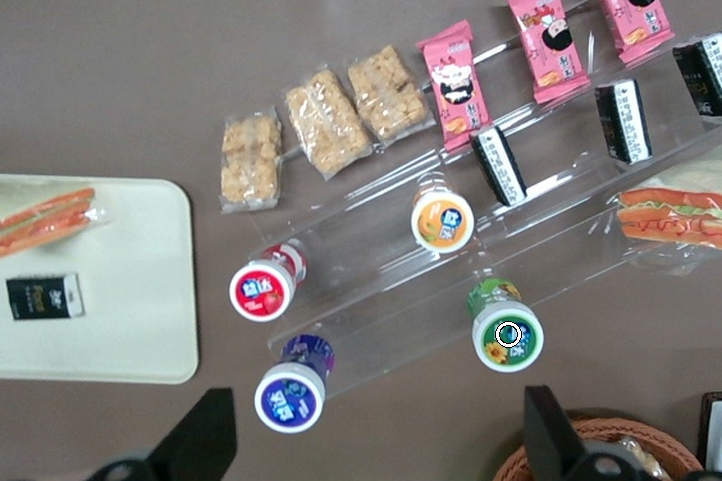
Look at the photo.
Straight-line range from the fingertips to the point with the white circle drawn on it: 24.9 cm.
